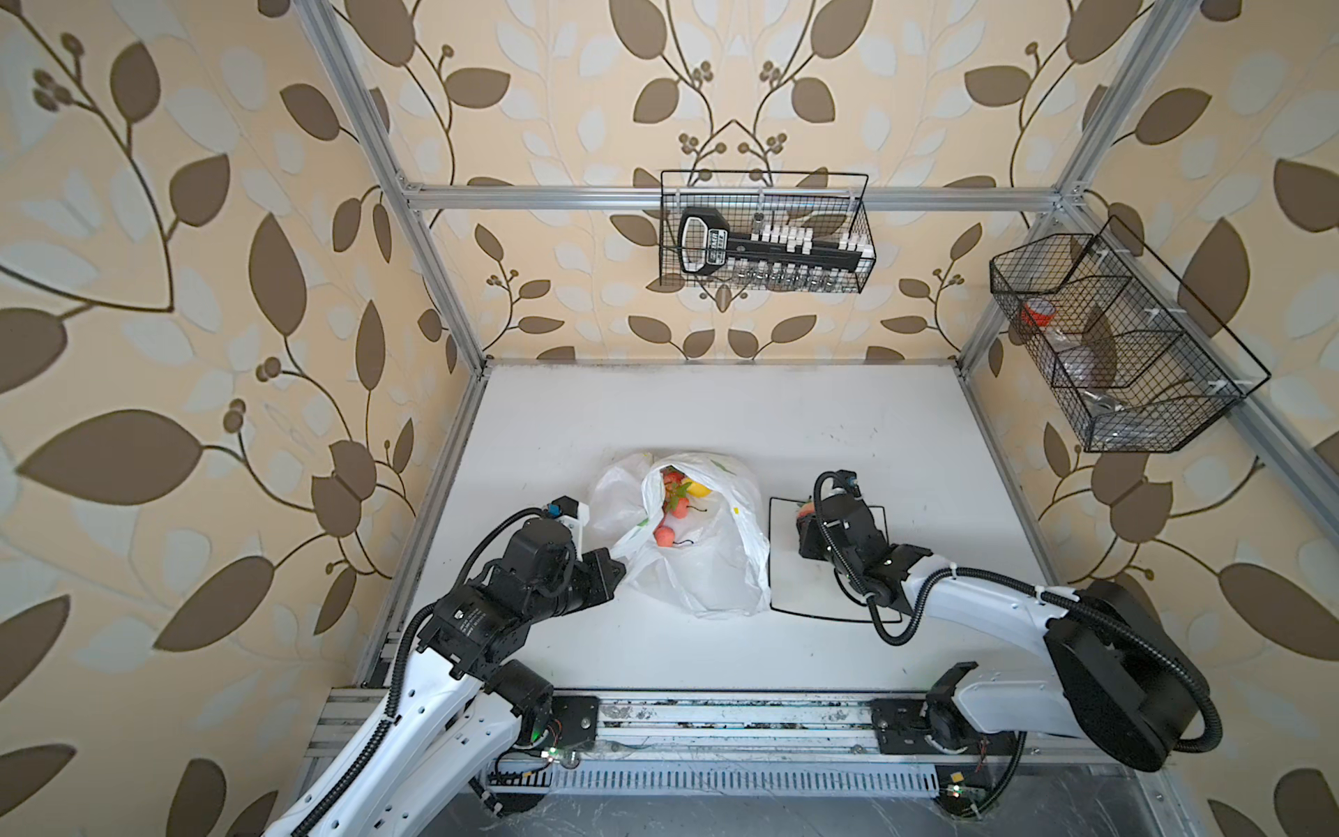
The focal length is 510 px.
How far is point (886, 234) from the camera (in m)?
1.005
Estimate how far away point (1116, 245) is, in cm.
82.1
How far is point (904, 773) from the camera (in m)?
0.718
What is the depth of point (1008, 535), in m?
0.947
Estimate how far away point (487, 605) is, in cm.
52.0
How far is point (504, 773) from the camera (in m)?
0.744
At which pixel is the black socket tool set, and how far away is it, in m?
(766, 254), 0.859 m
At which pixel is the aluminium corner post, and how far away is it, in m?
(1155, 42), 0.739 m
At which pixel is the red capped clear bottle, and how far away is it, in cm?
(1038, 311), 89.3 cm
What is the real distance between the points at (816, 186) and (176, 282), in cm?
90.9
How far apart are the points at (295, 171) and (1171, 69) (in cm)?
126.7
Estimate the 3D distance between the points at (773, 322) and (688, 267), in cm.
34.1
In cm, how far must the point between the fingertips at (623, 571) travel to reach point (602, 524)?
10.7
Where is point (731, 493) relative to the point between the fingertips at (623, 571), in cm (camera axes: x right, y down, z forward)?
15.7, -11.1, 1.5
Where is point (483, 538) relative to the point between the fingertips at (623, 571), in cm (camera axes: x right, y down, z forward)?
-18.3, -6.1, -5.0
